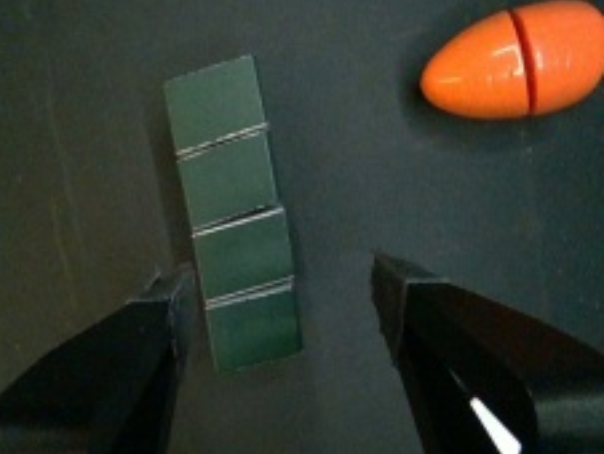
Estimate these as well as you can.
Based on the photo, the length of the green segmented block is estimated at 3 centimeters.
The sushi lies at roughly 18 centimeters from the camera.
